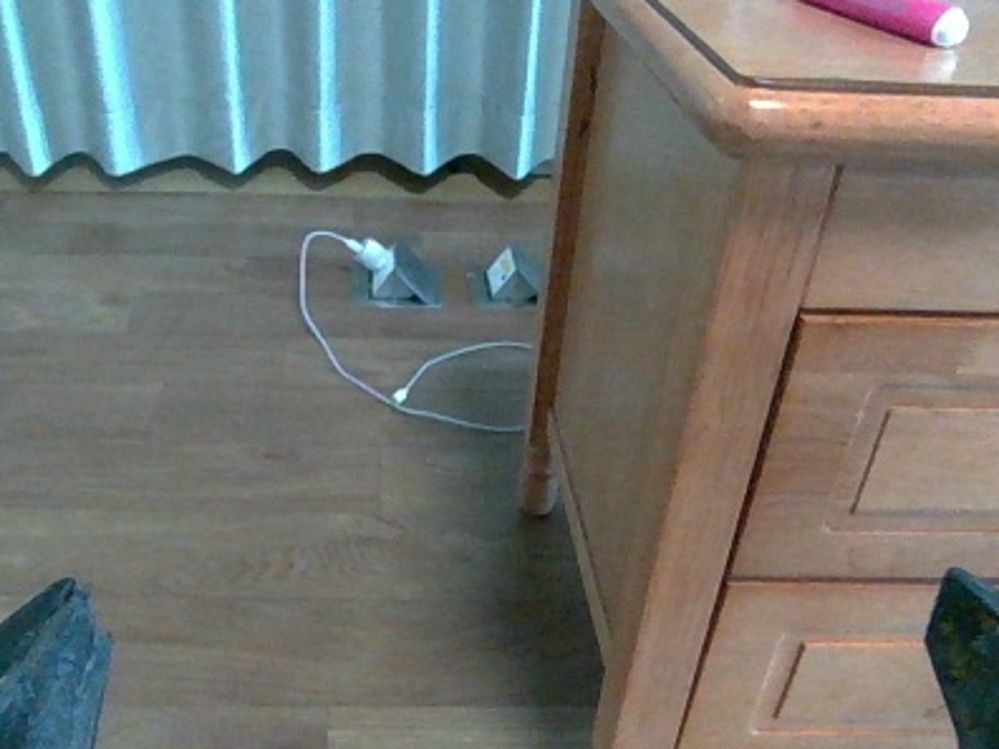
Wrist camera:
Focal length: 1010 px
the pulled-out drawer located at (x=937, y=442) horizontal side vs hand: Right.
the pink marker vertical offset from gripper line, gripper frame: 0.3 inches up.
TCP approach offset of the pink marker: 14.6 inches.
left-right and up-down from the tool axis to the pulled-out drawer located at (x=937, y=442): 9.2 inches right, 6.6 inches down.
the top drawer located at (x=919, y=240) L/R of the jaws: Right.
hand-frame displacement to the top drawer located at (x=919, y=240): 7.7 inches right, 2.7 inches down, 11.9 inches forward.
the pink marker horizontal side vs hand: Right.
